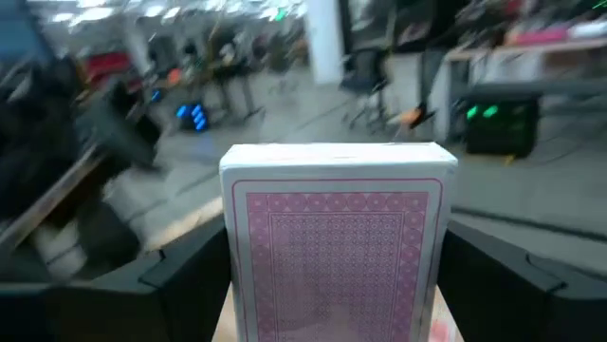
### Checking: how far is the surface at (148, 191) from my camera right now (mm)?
3298 millimeters.

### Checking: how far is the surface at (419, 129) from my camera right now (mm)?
3395 millimeters.

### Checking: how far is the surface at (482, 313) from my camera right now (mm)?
77 millimeters.

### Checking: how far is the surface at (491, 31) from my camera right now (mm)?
2656 millimeters.

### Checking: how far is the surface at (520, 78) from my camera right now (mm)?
2981 millimeters.

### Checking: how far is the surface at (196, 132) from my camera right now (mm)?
4983 millimeters.

